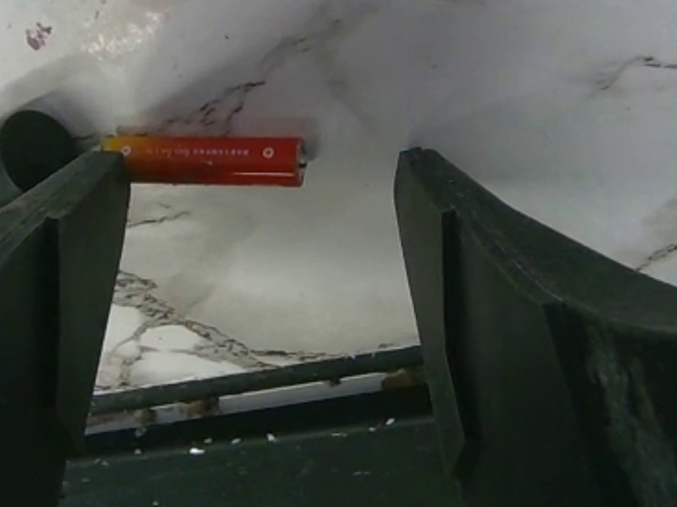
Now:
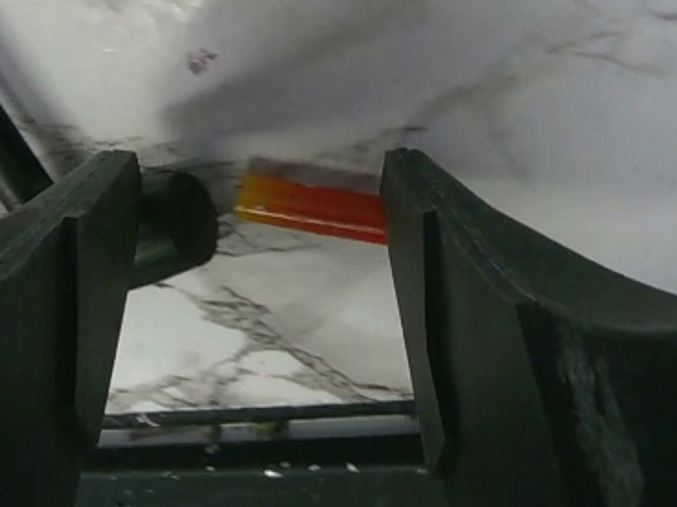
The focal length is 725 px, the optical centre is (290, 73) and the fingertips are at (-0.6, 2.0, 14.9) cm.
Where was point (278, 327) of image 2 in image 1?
[169, 301]
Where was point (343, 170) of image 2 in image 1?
[195, 134]
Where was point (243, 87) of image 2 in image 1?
[83, 57]
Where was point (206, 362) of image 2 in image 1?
[109, 344]
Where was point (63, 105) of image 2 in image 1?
out of view
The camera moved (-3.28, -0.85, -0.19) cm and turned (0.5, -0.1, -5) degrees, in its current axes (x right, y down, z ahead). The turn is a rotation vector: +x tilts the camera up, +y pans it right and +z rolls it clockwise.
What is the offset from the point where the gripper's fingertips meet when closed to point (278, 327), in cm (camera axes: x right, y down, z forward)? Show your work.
In image 1: (169, 301)
Lens distortion: small
With the camera's turn undone = (169, 301) rotated by (-0.5, 0.1, 5) degrees = (150, 296)
Parallax in x = 150 - 278 = -128 px
Pixels from centre = 150 - 290 = -140 px
Depth = (focal length * move right - pixels from centre * move ahead) / parallax = (725 * (-3.28) - (-140) * (-0.19)) / (-128) = (-2378 - 26.6) / (-128) = -2404.6 / (-128) = 18.8 cm
Right of the camera = (x - centre x) * depth / focal length = (278 - 290) * 18.8 / 725 = -0.3 cm
Down from the camera = (y - centre y) * depth / focal length = (327 - 73) * 18.8 / 725 = 6.6 cm
Offset = (right, down, depth) - fingertips = (-0.3, 6.6, 18.8) - (-0.6, 2.0, 14.9) = (0.3, 4.6, 3.9) cm
Would the fingertips close on that exact spot? no
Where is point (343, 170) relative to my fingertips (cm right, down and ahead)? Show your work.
In image 1: (195, 134)
Lens distortion: small
With the camera's turn undone = (195, 134) rotated by (-0.5, 0.1, 5) degrees = (191, 132)
Parallax in x = 191 - 343 = -152 px
Pixels from centre = 191 - 290 = -99 px
Depth = (focal length * move right - pixels from centre * move ahead) / parallax = (725 * (-3.28) - (-99) * (-0.19)) / (-152) = (-2378 - 18.81) / (-152) = -2396.81 / (-152) = 15.8 cm
Right of the camera = (x - centre x) * depth / focal length = (343 - 290) * 15.8 / 725 = 1.2 cm
Down from the camera = (y - centre y) * depth / focal length = (170 - 73) * 15.8 / 725 = 2.1 cm
Offset = (right, down, depth) - fingertips = (1.2, 2.1, 15.8) - (-0.6, 2.0, 14.9) = (1.8, 0.1, 0.9) cm
Would the fingertips close on that exact spot? yes
